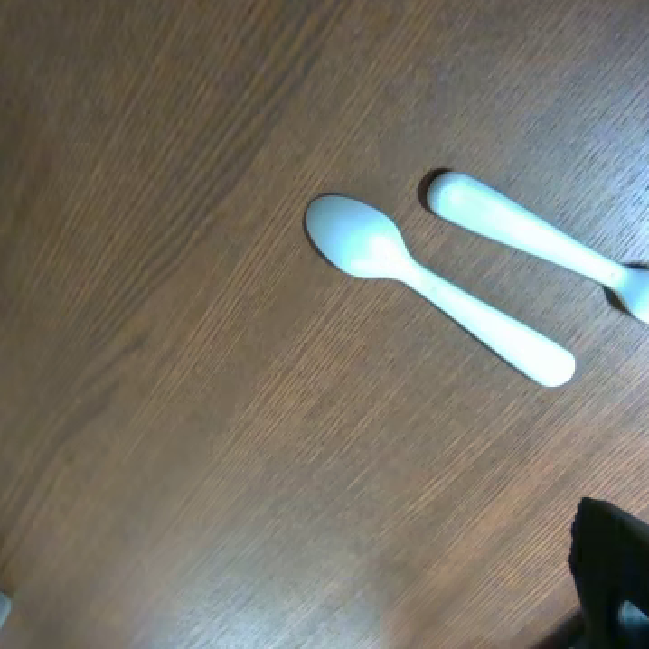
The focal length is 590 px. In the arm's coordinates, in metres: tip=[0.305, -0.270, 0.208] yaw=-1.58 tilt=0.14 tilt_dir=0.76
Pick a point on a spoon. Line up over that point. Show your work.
Spoon: pixel (355, 234)
Going straight down, the gripper lands at: (303, 254)
Gap right in the image ≈ 0.025 m
Gap up in the image ≈ 0.013 m
Image right, in the arm's axes = (cos(yaw), sin(yaw)) = (cos(-1.58), sin(-1.58)) = (-0.009, -1.000)
Image up, in the arm's axes = (-sin(yaw), cos(yaw)) = (1.000, -0.009)
Move = gap right * image right + gap up * image up = 0.025 * (-0.009, -1.000) + 0.013 * (1.000, -0.009) = (0.013, -0.025) m
New position = tip + move = (0.305, -0.270) + (0.013, -0.025) = (0.318, -0.295) m
Distance to move = sqrt(0.013^2 + (-0.025)^2) = 0.028 m
Lined up before moving (within 0.02 m)? 0.028 >= 0.02, so no
